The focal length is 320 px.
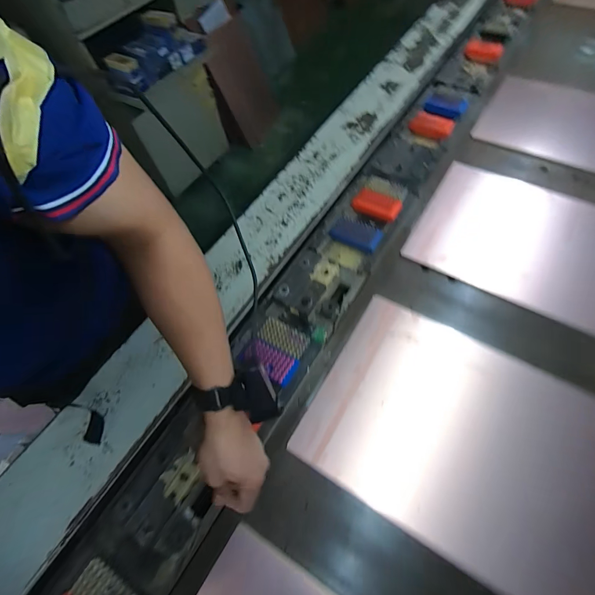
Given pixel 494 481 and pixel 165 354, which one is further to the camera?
pixel 165 354

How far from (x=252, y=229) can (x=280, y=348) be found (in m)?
0.292

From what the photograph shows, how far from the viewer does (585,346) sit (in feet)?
1.812

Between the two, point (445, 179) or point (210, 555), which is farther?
point (445, 179)

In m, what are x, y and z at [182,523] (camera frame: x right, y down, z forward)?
(-0.188, 0.376, 0.525)

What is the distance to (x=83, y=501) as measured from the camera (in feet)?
1.655

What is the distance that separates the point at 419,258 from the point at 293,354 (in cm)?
35.4

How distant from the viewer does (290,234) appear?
2.349ft

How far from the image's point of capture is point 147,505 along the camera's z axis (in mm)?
536

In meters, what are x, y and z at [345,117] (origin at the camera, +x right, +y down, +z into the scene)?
(0.140, -0.508, 0.903)

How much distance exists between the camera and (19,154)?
0.192 meters

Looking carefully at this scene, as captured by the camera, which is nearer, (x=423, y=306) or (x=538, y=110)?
(x=423, y=306)

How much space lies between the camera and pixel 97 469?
0.525 meters

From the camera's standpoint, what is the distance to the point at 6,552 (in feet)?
1.575

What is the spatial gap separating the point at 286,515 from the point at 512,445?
0.388m

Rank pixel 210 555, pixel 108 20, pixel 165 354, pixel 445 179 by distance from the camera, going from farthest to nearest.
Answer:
1. pixel 108 20
2. pixel 445 179
3. pixel 165 354
4. pixel 210 555

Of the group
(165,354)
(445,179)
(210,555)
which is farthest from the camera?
(445,179)

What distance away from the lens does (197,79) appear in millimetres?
1733

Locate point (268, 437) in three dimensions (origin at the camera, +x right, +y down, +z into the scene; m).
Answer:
(-0.049, 0.248, 0.554)

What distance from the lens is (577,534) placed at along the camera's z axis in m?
0.398

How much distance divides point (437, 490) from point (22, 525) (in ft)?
2.123

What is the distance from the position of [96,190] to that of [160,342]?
1.440 feet

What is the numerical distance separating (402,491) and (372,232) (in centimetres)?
52.6
